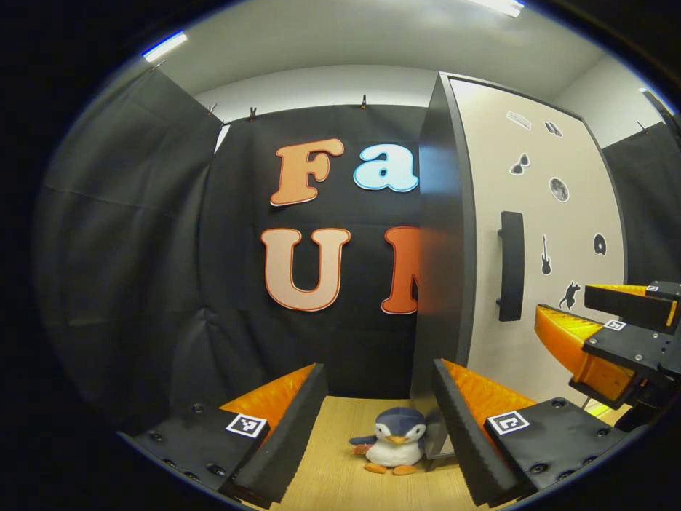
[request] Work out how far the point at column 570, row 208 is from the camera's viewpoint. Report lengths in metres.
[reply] ~0.206 metres.
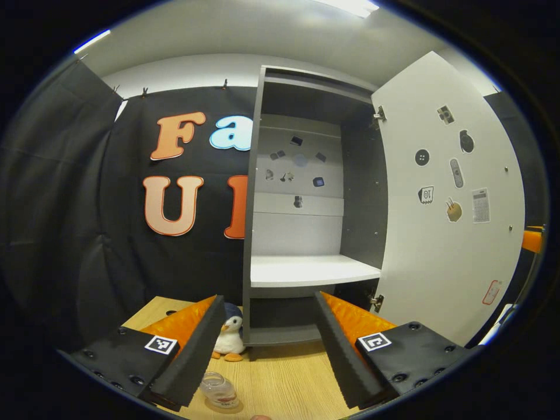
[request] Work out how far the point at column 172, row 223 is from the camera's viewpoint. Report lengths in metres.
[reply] ~0.708 metres.
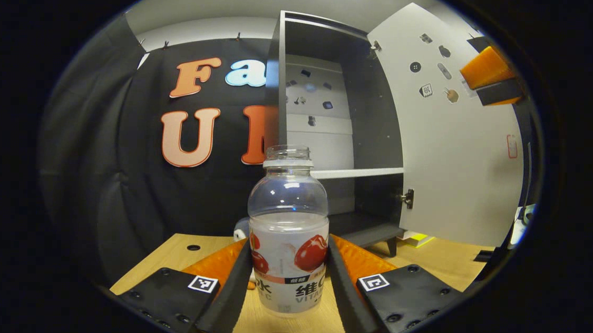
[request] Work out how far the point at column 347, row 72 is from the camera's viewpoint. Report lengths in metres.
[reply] ~0.637 metres.
